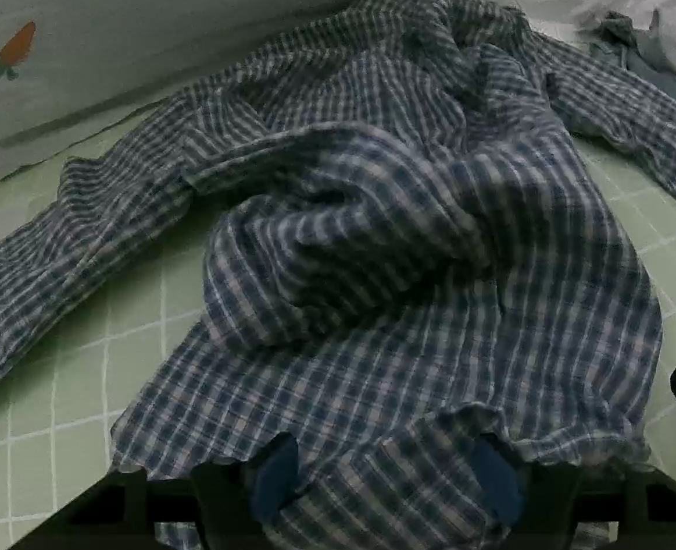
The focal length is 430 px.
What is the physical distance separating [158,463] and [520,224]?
7.10 inches

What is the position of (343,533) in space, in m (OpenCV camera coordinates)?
(0.000, 0.089, 0.132)

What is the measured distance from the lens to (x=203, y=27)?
1.147 ft

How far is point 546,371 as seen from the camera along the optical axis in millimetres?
157

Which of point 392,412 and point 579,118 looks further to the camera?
point 579,118

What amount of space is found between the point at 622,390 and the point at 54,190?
42.1 centimetres

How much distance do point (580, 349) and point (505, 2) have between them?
478mm

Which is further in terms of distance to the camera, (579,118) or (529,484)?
(579,118)

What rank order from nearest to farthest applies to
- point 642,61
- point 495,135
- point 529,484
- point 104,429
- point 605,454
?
point 529,484 → point 605,454 → point 104,429 → point 495,135 → point 642,61

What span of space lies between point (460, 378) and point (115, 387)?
0.166 m

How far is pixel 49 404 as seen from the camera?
189mm

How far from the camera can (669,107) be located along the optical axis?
25.2 cm

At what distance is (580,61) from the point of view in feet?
0.983

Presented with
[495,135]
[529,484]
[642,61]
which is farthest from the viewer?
[642,61]

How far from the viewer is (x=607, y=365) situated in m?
0.147

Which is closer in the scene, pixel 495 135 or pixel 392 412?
pixel 392 412

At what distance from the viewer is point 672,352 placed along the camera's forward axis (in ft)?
0.551

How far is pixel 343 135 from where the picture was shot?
0.184 m

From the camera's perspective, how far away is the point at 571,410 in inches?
5.57

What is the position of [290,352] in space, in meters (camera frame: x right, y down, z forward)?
(-0.021, 0.034, 0.191)

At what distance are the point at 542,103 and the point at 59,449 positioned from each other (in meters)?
0.351

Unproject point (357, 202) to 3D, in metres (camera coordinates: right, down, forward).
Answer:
(0.007, -0.027, 0.163)

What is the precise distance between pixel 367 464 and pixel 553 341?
3.60 inches
